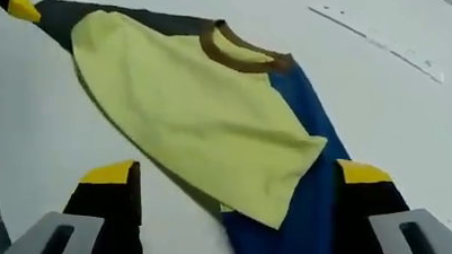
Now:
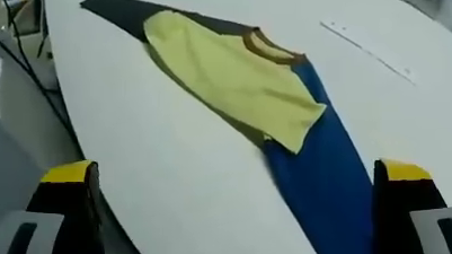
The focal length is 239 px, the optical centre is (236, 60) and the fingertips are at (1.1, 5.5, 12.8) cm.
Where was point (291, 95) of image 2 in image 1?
[268, 130]
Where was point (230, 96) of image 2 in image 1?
[169, 134]
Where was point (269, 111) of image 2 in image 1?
[232, 161]
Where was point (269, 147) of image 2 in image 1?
[231, 221]
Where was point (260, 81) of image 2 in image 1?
[220, 109]
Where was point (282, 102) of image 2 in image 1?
[253, 142]
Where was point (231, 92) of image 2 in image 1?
[173, 128]
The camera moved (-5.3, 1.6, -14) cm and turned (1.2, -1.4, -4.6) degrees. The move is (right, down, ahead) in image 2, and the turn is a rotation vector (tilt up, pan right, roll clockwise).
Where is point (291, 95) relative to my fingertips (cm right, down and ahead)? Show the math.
In image 1: (268, 130)
Lens distortion: small
Without the rotation = (268, 130) rotated by (-1.2, 1.4, 4.6) degrees = (268, 138)
Parallax in y = 138 - 95 = 43 px
Pixels from centre = 138 - 60 = 78 px
Depth = (focal length * move down - pixels from centre * move ahead) / parallax = (239 * 1.6 - 78 * (-14)) / 43 = (382.4 - (-1092)) / 43 = 1474.4 / 43 = 34.3 cm
Right of the camera ~ 8.0 cm
Down from the camera ~ 5.1 cm
Offset = (right, down, depth) - fingertips = (8.0, 5.1, 34.3) - (1.1, 5.5, 12.8) = (6.9, -0.4, 21.5) cm
Would the fingertips close on that exact spot? no
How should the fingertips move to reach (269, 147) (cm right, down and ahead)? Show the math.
In image 1: (231, 221)
Lens distortion: too large to triangulate
Depth by eye ~ 29.0 cm
Right of the camera ~ 4.2 cm
Down from the camera ~ 11.1 cm
Offset = (right, down, depth) - fingertips = (4.2, 11.1, 29.0) - (1.1, 5.5, 12.8) = (3.1, 5.6, 16.2) cm
Would the fingertips close on that exact spot? no
